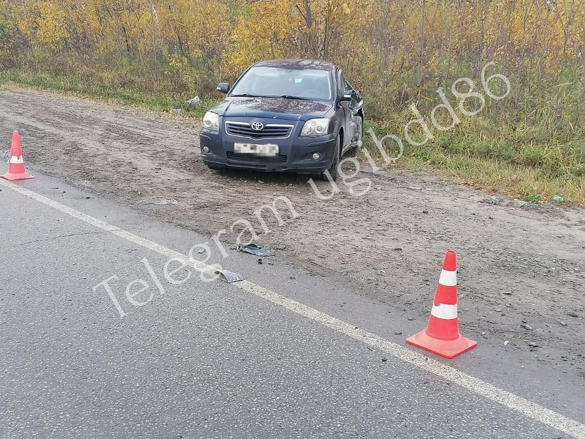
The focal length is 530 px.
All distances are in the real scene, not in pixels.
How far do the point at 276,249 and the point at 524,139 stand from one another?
6619mm

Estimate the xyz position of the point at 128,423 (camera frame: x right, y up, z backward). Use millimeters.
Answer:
(-802, -1001, -2619)

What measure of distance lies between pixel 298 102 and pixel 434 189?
2.42 meters

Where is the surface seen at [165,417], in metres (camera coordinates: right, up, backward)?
(-0.64, -0.99, -2.67)

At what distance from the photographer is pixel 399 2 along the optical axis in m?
12.5

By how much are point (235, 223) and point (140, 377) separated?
9.69 feet

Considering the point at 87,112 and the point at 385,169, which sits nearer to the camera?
the point at 385,169

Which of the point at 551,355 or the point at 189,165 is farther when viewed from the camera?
the point at 189,165

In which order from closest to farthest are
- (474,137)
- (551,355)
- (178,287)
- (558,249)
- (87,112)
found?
1. (551,355)
2. (178,287)
3. (558,249)
4. (474,137)
5. (87,112)

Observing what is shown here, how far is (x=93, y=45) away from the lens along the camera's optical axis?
74.1 ft

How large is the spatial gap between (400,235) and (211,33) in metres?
15.1

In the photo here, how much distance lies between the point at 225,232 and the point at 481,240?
268cm

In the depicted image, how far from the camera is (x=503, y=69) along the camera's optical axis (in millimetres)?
10836

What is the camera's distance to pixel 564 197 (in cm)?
744

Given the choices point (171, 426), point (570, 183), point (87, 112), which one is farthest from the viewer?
point (87, 112)

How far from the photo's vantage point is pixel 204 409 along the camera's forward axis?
8.98 ft

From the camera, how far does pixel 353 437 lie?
256cm

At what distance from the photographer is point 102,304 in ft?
12.7

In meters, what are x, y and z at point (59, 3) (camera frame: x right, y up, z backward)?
(-9.93, 9.20, -22.78)

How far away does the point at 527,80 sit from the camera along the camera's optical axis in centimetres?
1048

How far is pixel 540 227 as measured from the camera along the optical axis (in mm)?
6152

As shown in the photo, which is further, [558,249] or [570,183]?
[570,183]

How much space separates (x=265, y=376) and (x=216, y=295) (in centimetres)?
118
